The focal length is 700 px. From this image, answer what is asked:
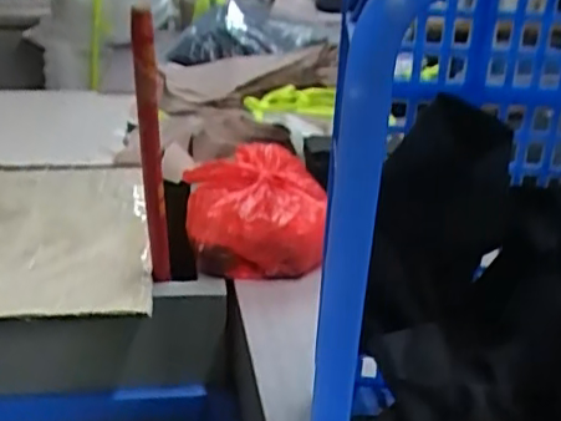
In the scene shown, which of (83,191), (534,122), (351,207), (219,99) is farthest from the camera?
(219,99)

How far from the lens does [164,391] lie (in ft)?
2.787

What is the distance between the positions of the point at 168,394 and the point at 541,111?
0.545 metres

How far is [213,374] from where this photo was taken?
0.835 m

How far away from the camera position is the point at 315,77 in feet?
4.486

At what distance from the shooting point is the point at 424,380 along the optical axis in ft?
1.471

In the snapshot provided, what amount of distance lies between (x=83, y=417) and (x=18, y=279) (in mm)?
192

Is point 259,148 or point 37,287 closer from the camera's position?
point 37,287

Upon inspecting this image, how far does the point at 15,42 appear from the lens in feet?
6.440

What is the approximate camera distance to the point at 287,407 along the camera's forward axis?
0.658 metres

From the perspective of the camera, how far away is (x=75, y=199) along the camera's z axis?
1.016m

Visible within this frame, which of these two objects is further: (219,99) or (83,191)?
(219,99)

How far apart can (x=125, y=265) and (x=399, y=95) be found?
44.4cm

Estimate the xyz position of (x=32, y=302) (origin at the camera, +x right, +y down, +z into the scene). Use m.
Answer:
(-0.271, 0.100, 0.750)

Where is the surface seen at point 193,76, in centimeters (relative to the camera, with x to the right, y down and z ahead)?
(-19.6, -30.1, 155.8)

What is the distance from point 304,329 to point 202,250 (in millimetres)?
166

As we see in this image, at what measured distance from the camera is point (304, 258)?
843 millimetres

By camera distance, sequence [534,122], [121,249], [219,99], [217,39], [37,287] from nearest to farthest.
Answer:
[534,122], [37,287], [121,249], [219,99], [217,39]

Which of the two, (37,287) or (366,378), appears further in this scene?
(37,287)

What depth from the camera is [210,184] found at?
93.4 cm

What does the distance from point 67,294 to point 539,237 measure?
1.671 feet

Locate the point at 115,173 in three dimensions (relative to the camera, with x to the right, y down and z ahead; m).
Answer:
(-0.268, -0.059, 1.116)

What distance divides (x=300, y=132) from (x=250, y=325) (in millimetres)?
447
